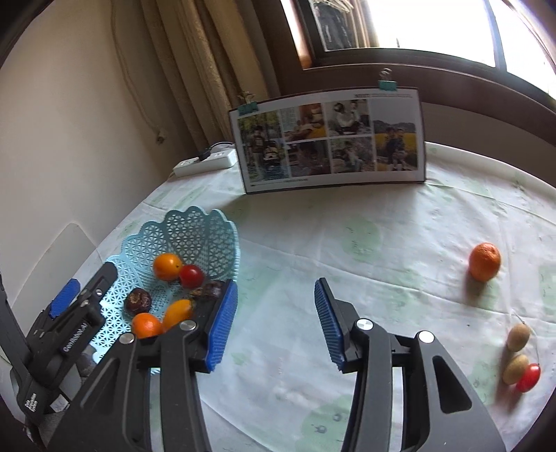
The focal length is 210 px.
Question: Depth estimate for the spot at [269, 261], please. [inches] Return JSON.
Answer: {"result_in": 9.3}

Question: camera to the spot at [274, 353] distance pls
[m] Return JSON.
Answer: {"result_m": 0.159}

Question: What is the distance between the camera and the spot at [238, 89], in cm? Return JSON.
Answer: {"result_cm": 63.3}

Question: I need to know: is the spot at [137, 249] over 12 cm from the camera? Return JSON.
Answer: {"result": true}

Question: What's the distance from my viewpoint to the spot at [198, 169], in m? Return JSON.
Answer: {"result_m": 0.490}

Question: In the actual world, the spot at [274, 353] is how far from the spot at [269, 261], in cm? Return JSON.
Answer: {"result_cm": 10.3}

